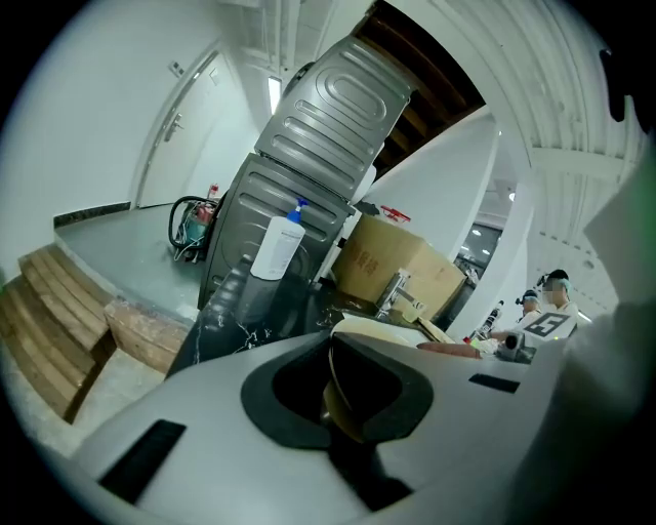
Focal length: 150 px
- Give me the range from the camera to the spot at pixel <428, 167>. Measure in cm.
- 137.1 cm
- In terms of distance from the camera, does the spot at pixel <278, 310> exceed the spot at pixel <451, 147>?
- no
- What depth would a depth sensor at the camera report for the spot at pixel <262, 178> (cm)?
- 55.4 cm
- Find the distance between the spot at pixel <379, 144> and the camera. Measure in cm.
- 61.4 cm
- What's the distance to the spot at pixel <324, 137> from the camera position (cm)?
- 54.7 cm
